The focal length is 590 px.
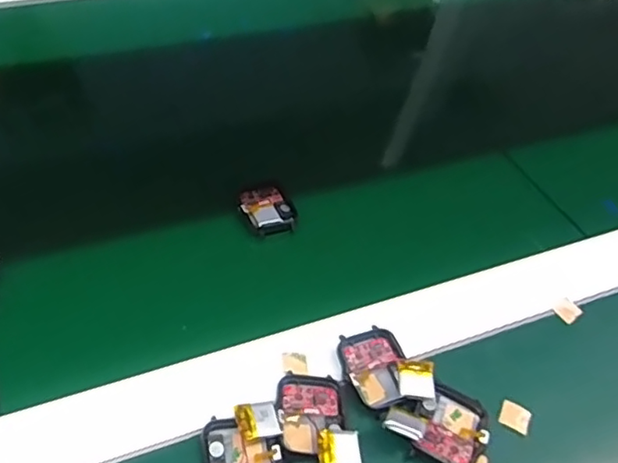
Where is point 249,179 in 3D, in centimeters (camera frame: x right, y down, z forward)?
(-12.2, -10.1, 111.2)

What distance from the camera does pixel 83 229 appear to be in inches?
40.74

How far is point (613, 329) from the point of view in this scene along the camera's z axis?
1.338ft

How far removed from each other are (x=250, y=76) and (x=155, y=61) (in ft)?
0.564

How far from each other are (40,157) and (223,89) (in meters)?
0.350

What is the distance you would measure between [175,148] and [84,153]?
16.7 centimetres

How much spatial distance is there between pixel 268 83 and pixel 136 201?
329mm

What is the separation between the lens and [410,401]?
339mm

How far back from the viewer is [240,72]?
3.395 ft

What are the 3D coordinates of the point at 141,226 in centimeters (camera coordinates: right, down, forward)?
(-32.4, -1.1, 108.0)

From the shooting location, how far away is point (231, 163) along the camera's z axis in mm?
1101

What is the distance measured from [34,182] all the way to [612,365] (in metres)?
0.907

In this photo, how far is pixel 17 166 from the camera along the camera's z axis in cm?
95.8

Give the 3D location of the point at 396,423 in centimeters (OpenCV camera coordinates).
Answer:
(4.1, 9.7, 31.3)

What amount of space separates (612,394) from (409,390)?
139 mm

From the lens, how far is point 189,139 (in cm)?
107.6

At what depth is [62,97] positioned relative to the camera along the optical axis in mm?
975

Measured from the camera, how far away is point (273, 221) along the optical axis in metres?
0.410
